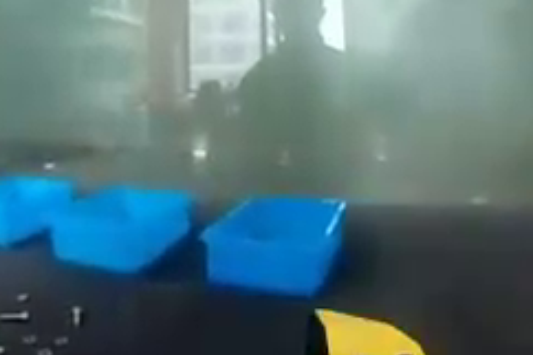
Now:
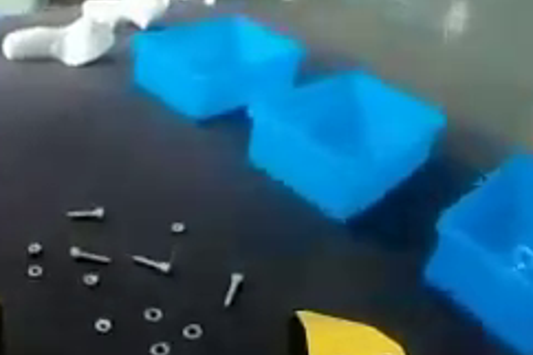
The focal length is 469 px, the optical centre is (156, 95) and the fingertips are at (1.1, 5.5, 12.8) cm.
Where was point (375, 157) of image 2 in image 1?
[147, 219]
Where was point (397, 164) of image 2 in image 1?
[169, 228]
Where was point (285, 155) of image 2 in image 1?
[83, 244]
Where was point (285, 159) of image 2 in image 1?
[84, 247]
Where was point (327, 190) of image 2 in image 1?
[121, 256]
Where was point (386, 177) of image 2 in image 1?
[162, 239]
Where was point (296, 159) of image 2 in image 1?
[92, 243]
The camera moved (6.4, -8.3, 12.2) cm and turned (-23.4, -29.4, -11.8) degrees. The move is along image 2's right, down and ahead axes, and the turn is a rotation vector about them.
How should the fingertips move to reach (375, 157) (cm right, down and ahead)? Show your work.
Same point in image 1: (147, 219)
Lens distortion: significant, but it mostly cancels in the depth
With the camera's turn undone = (147, 219) rotated by (23.4, 29.4, 11.8) degrees = (399, 47)
Shift in y = 47 - 157 = -110 px
Pixels from centre = 47 - 95 = -48 px
Depth = (focal length · move down - pixels from centre · move ahead) / shift = (469 · (-8.3) - (-48) · 12.2) / (-110) = (-3892.7 - (-585.6)) / (-110) = -3307.1 / (-110) = 30.1 cm
Right of the camera ≈ 15.4 cm
Down from the camera ≈ 4.4 cm
From the fingertips = (right, down, depth) - fingertips = (15.4, 4.4, 30.1) - (1.1, 5.5, 12.8) = (14.3, -1.1, 17.3) cm
Between the fingers? no
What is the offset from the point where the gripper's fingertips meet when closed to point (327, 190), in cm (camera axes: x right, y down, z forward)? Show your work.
Same point in image 1: (121, 256)
Lens distortion: significant, but it mostly cancels in the depth
With the camera's turn undone = (121, 256) rotated by (23.4, 29.4, 11.8) degrees = (358, 76)
Shift in y = 76 - 190 = -114 px
Pixels from centre = 76 - 95 = -19 px
Depth = (focal length · move down - pixels from centre · move ahead) / shift = (469 · (-8.3) - (-19) · 12.2) / (-114) = (-3892.7 - (-231.8)) / (-114) = -3660.9 / (-114) = 32.1 cm
Right of the camera ≈ 12.4 cm
Down from the camera ≈ 7.0 cm
From the fingertips = (right, down, depth) - fingertips = (12.4, 7.0, 32.1) - (1.1, 5.5, 12.8) = (11.3, 1.5, 19.3) cm
Between the fingers? no
